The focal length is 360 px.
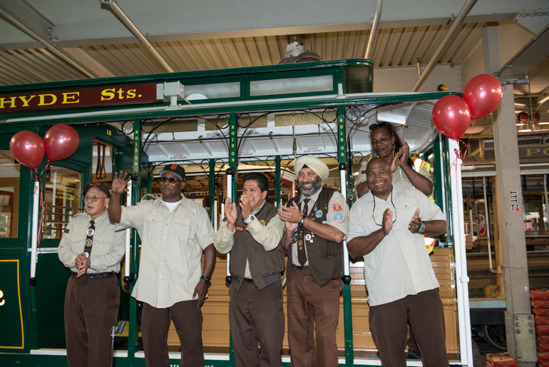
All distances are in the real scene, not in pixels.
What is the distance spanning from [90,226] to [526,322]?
795cm

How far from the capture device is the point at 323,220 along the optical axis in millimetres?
3307

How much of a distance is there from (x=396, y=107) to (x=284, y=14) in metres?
3.23

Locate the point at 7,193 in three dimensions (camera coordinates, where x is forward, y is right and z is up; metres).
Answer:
(4.57, -3.42, -0.13)

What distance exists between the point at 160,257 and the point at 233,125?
5.29ft

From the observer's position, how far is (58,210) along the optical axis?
15.8ft

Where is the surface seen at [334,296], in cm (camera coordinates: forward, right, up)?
(319, 53, -101)

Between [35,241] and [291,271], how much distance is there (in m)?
3.08

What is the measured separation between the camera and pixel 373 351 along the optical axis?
4145 millimetres

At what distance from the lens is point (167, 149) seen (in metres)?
6.27

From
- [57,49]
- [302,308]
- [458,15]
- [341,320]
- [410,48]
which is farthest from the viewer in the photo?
[410,48]

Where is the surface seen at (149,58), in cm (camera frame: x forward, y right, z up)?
(980, -343, 341)

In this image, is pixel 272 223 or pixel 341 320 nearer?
pixel 272 223

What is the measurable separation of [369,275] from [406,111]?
7.28 feet

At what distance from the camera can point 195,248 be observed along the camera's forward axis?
3.71 meters

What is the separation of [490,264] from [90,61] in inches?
438

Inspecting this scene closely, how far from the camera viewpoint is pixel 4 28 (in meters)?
6.93

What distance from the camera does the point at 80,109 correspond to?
4.85 metres

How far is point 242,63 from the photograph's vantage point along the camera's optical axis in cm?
1052

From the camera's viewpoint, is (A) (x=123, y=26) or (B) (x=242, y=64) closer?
(A) (x=123, y=26)

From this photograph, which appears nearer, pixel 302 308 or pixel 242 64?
pixel 302 308

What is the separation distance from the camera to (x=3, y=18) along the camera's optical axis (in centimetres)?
697

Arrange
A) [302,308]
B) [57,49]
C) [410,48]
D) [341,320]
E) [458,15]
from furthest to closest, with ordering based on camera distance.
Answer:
[410,48], [57,49], [458,15], [341,320], [302,308]
